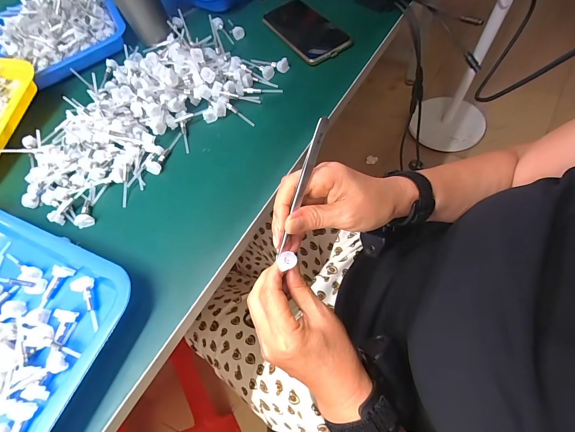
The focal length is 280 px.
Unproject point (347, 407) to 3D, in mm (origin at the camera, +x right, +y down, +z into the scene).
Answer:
(50, 157, 230)

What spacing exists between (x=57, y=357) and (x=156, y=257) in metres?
0.120

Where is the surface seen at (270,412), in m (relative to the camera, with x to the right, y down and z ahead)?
(-0.026, 0.301, 0.428)

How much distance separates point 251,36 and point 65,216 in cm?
39.8

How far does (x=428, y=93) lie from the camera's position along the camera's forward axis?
52.43 inches

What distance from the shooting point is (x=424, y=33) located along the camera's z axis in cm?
100.8

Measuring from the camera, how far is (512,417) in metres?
0.178

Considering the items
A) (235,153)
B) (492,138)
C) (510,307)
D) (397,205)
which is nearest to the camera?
(510,307)

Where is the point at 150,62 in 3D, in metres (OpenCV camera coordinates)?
(-0.205, -0.230, 0.418)

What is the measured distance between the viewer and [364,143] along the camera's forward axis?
1.194 m

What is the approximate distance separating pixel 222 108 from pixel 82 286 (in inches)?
10.61

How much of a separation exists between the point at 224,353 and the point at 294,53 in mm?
497

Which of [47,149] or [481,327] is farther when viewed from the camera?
[47,149]

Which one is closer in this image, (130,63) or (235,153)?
(235,153)

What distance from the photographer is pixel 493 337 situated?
212 millimetres

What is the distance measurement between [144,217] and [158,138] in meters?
0.122

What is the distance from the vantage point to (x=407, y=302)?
304 mm

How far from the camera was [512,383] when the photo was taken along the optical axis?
18.8 cm

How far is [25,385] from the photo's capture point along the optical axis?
252 mm

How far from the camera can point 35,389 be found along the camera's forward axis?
25.4 centimetres

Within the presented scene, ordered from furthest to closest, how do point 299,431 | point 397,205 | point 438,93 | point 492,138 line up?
point 438,93
point 492,138
point 299,431
point 397,205

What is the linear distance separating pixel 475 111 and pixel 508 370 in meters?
1.195

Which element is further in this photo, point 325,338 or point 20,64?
point 20,64
